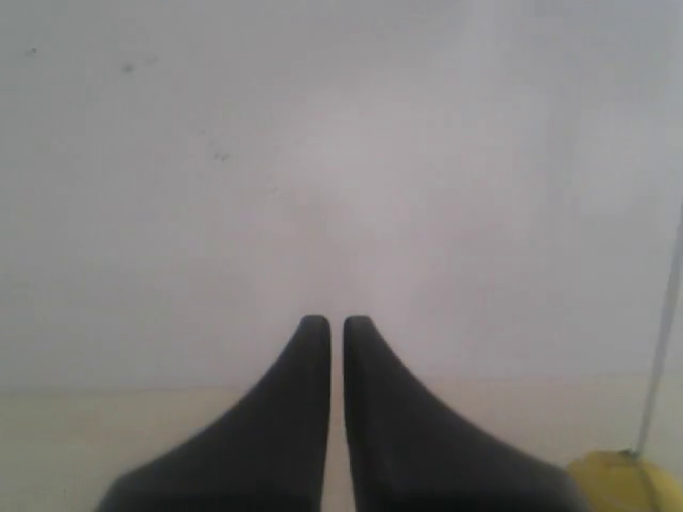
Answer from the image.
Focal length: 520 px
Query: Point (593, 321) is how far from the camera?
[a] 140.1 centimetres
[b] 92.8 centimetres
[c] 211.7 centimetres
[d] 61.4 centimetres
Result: d
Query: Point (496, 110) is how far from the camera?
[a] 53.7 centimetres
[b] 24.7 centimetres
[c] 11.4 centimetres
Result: a
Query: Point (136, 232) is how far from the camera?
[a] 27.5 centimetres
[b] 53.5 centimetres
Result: b
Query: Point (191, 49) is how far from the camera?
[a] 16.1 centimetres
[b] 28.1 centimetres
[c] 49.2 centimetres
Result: c
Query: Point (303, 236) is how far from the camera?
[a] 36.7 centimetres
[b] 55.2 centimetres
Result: b
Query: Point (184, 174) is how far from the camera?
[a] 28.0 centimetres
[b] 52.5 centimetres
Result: b
